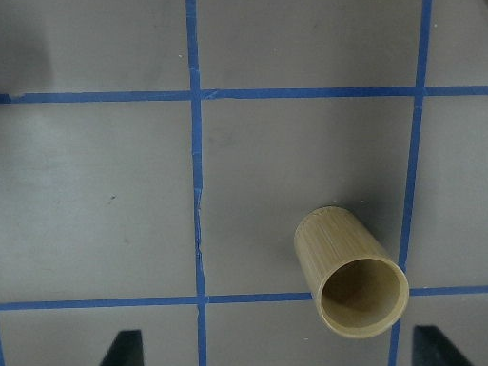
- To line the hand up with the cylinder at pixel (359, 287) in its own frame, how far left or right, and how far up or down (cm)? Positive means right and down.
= [10.6, 8.6]
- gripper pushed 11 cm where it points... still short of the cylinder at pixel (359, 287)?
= Yep.
